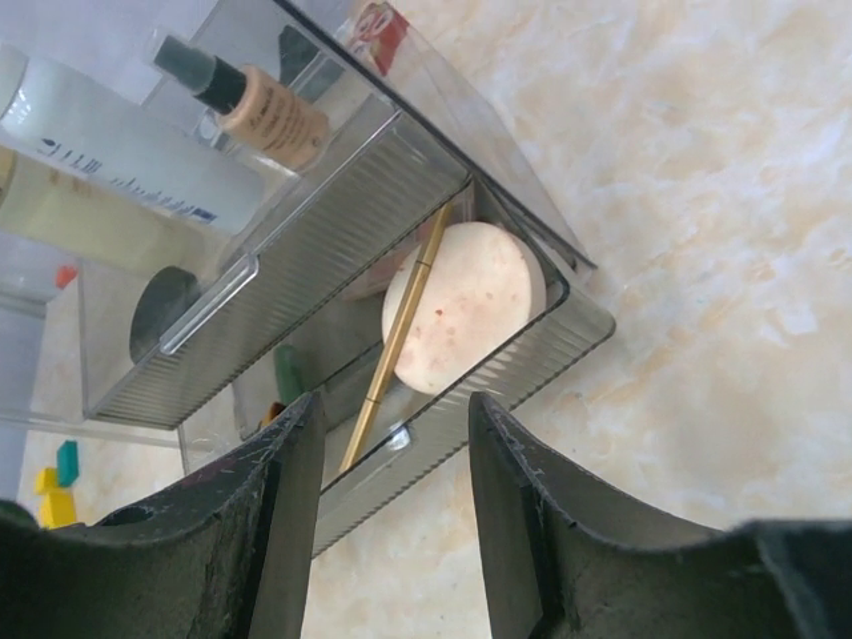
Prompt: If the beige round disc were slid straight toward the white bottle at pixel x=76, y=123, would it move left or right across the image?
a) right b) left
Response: b)

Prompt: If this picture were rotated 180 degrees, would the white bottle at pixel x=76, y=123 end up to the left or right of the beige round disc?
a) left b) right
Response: b)

